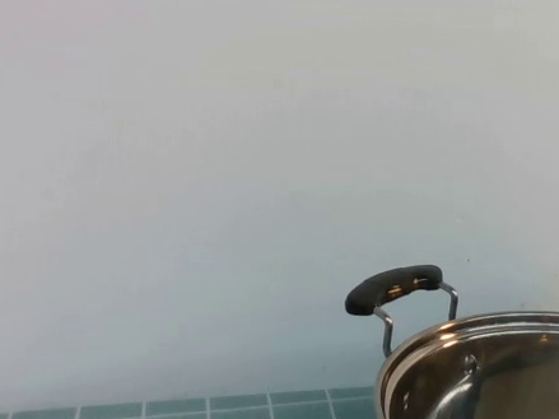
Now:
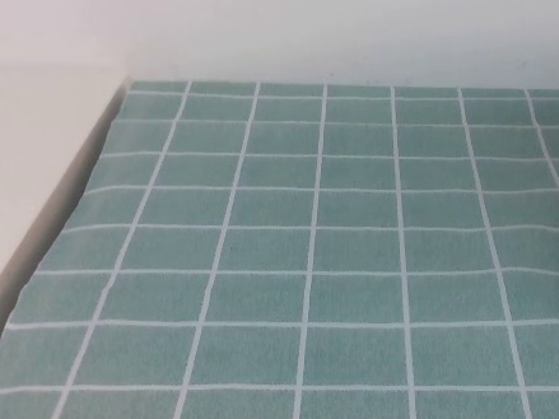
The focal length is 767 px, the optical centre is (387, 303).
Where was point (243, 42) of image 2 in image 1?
[63, 373]
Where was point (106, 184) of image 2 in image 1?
out of view
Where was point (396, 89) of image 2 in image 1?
[211, 401]
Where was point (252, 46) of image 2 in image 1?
[72, 375]
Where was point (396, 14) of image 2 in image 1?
[207, 339]
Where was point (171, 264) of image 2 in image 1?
out of view
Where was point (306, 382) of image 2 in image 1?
out of view
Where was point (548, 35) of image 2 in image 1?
[340, 345]
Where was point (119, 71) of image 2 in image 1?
out of view
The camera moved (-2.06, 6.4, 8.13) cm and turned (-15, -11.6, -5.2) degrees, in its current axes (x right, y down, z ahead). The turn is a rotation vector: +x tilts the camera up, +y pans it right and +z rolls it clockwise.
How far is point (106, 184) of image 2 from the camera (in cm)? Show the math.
Match in image 1: out of view, so can't triangulate
Estimated depth ≈ 47.2 cm
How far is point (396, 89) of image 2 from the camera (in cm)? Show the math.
Match in image 1: (211, 401)
Lens distortion: small
Corrected for the turn = (211, 401) rotated by (15, 11.6, 5.2) degrees = (371, 190)
Shift in y = 190 - 89 = 101 px
Pixels from centre = 190 - 303 = -113 px
Depth = (focal length · move down - pixels from centre · move ahead) / shift = (767 · 6.4 - (-113) · 8.13) / 101 = (4908.8 - (-918.69)) / 101 = 5827.49 / 101 = 57.7 cm
